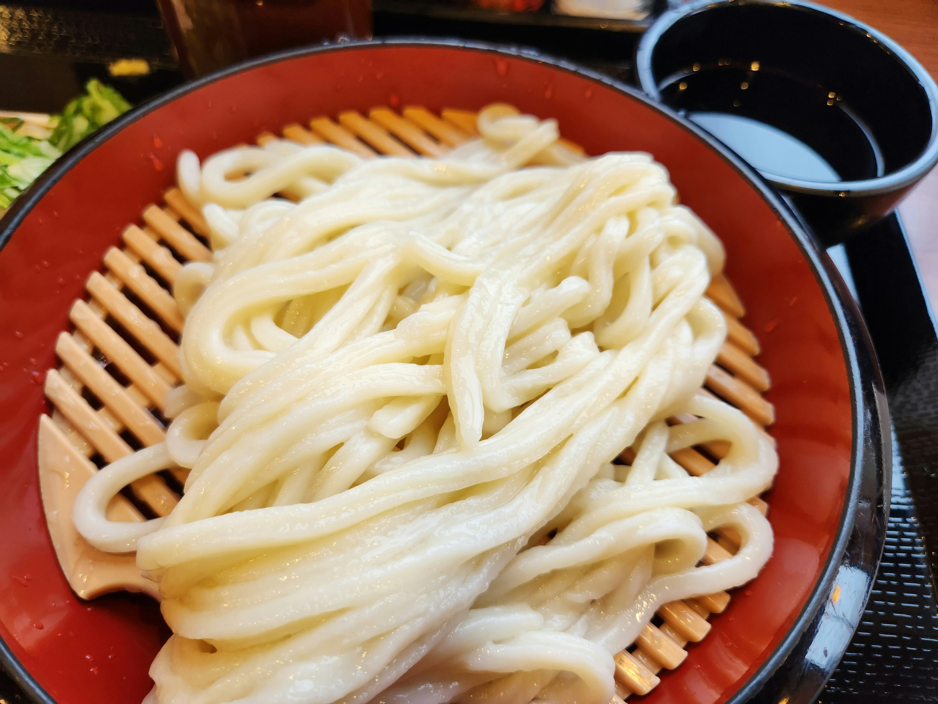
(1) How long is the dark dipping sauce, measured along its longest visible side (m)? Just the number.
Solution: 0.078
